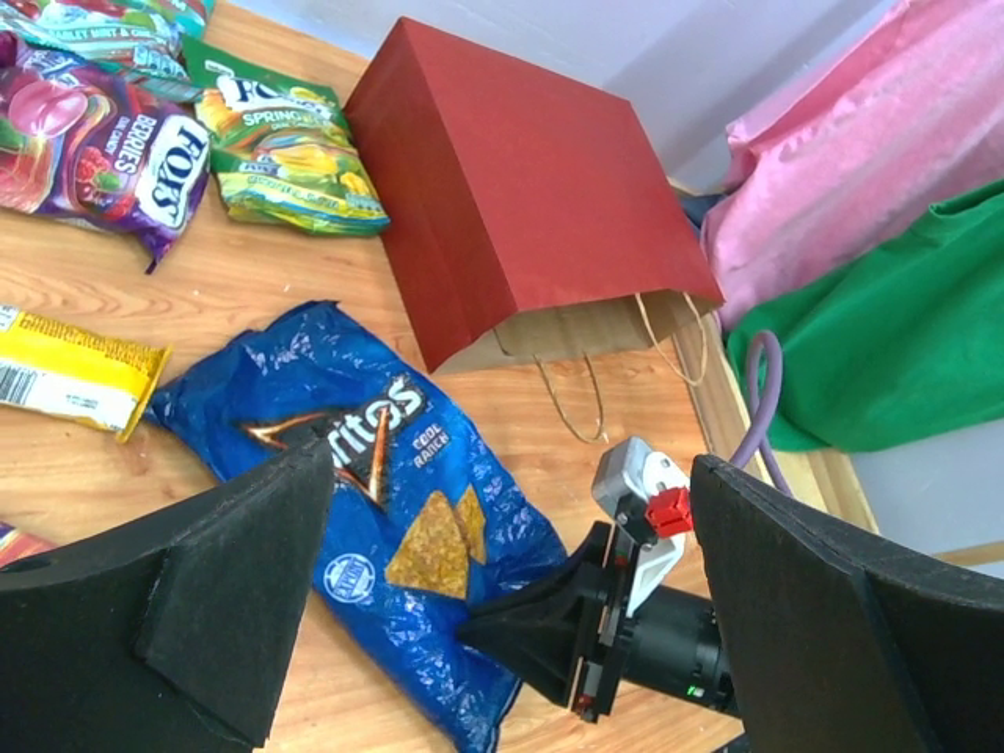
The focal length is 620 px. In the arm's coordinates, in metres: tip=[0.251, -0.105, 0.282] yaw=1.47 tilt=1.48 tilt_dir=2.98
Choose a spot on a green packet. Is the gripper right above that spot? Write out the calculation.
Green packet: at (287, 165)
Spot straight below the gripper: (221, 632)
Error right in the image ~ -0.052 m (measured parallel to the ground, though from here the point appears right of the landing spot)
Error up in the image ~ 0.322 m
Image right, in the arm's axes = (cos(yaw), sin(yaw)) = (cos(1.47), sin(1.47)) = (0.101, 0.995)
Image up, in the arm's axes = (-sin(yaw), cos(yaw)) = (-0.995, 0.101)
Move = error right * image right + error up * image up = -0.052 * (0.101, 0.995) + 0.322 * (-0.995, 0.101) = (-0.326, -0.019) m
Goal = tip + move = (0.251, -0.105) + (-0.326, -0.019) = (-0.075, -0.124) m
Distance to move = sqrt((-0.326)**2 + (-0.019)**2) = 0.327 m
Lined up (within 0.02 m)? 0.327 >= 0.02, so no
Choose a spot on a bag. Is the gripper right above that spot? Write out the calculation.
Bag: at (433, 534)
Spot straight below the gripper: (221, 632)
Error right in the image ~ 0.108 m
Error up in the image ~ 0.072 m
Image right, in the arm's axes = (cos(yaw), sin(yaw)) = (cos(1.47), sin(1.47)) = (0.101, 0.995)
Image up, in the arm's axes = (-sin(yaw), cos(yaw)) = (-0.995, 0.101)
Move = error right * image right + error up * image up = 0.108 * (0.101, 0.995) + 0.072 * (-0.995, 0.101) = (-0.061, 0.115) m
Goal = tip + move = (0.251, -0.105) + (-0.061, 0.115) = (0.190, 0.010) m
Distance to move = sqrt((-0.061)**2 + 0.115**2) = 0.130 m
Lined up (within 0.02 m)? 0.130 >= 0.02, so no
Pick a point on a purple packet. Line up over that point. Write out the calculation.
Purple packet: at (99, 156)
Spot straight below the gripper: (221, 632)
Error right in the image ~ -0.152 m
Error up in the image ~ 0.243 m
Image right, in the arm's axes = (cos(yaw), sin(yaw)) = (cos(1.47), sin(1.47)) = (0.101, 0.995)
Image up, in the arm's axes = (-sin(yaw), cos(yaw)) = (-0.995, 0.101)
Move = error right * image right + error up * image up = -0.152 * (0.101, 0.995) + 0.243 * (-0.995, 0.101) = (-0.257, -0.127) m
Goal = tip + move = (0.251, -0.105) + (-0.257, -0.127) = (-0.006, -0.232) m
Distance to move = sqrt((-0.257)**2 + (-0.127)**2) = 0.287 m
Lined up already (within 0.02 m)? 0.287 >= 0.02, so no
